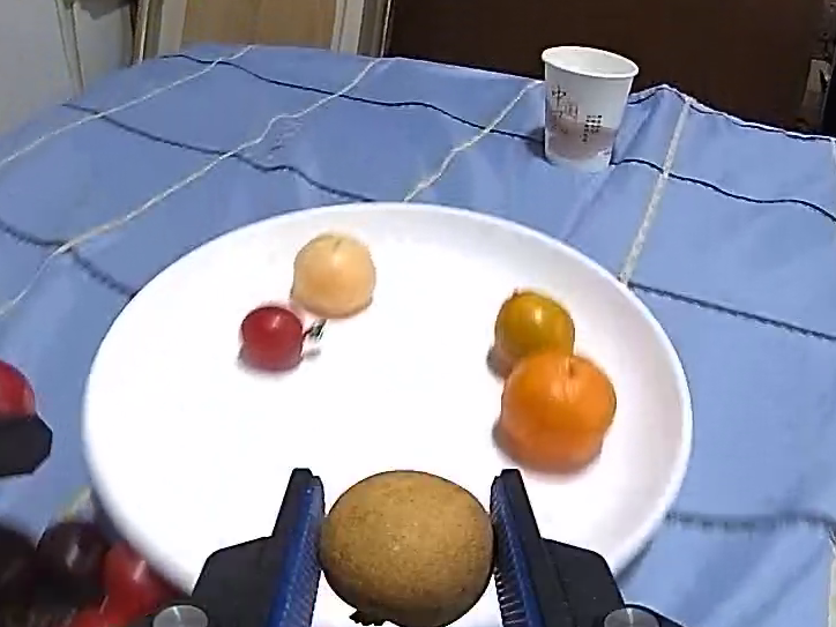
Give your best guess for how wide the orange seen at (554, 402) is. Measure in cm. Roughly 4.5 centimeters.
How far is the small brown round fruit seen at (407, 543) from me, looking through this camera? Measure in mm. Roughly 107 millimeters.
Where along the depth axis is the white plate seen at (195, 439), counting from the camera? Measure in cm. Roughly 29.4 centimeters.
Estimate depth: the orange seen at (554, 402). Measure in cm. Roughly 27.4 centimeters.
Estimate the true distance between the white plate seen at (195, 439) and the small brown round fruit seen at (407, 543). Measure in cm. Roughly 20.9 centimeters.
